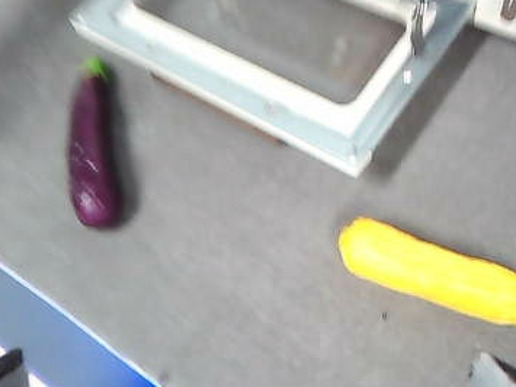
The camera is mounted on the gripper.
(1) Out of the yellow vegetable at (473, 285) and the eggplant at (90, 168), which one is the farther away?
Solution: The eggplant
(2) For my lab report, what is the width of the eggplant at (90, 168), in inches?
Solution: 1.3 inches
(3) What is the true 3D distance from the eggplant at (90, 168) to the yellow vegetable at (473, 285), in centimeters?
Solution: 29.1 centimeters
